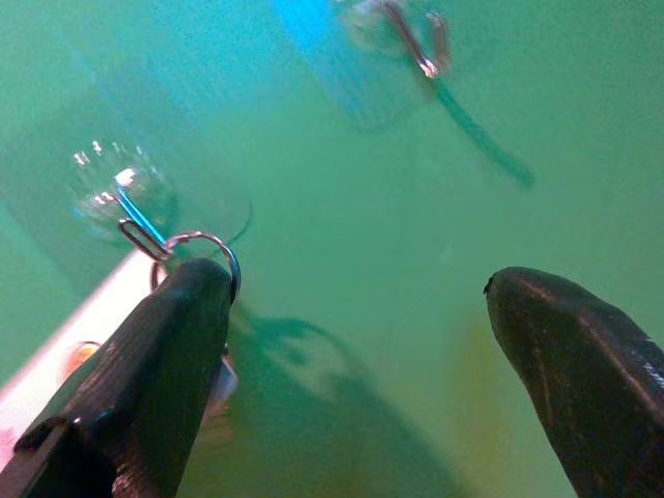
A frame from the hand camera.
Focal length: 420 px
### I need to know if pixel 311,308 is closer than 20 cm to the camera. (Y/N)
Y

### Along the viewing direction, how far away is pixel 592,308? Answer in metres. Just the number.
0.074

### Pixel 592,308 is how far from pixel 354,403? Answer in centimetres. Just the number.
9.0

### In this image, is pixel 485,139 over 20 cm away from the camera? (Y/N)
N

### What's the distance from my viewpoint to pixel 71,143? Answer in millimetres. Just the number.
114

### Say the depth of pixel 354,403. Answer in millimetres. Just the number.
143

